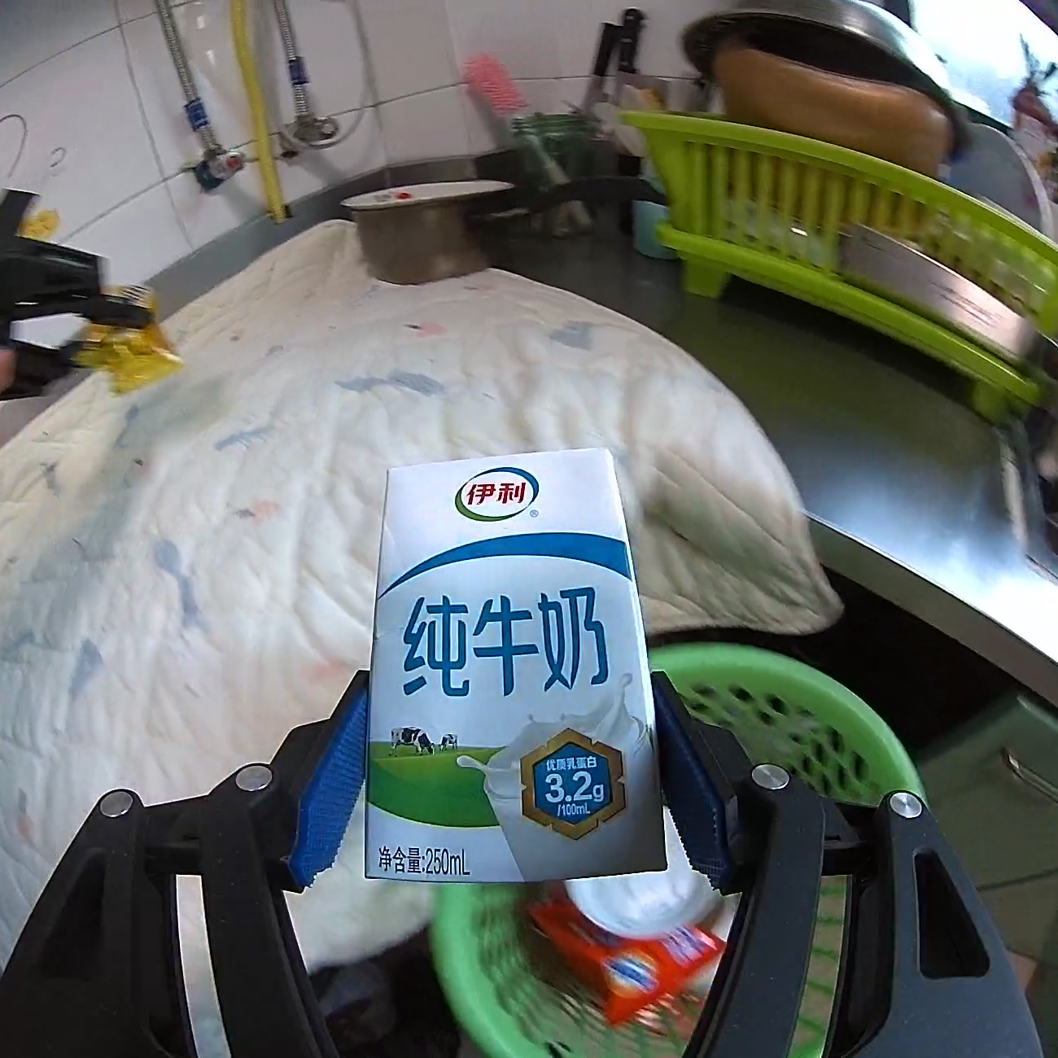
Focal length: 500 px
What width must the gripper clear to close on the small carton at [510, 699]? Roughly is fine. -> ~62 millimeters.
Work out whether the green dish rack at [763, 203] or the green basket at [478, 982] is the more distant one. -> The green dish rack.
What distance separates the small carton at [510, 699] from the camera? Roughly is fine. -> ~104 millimeters.
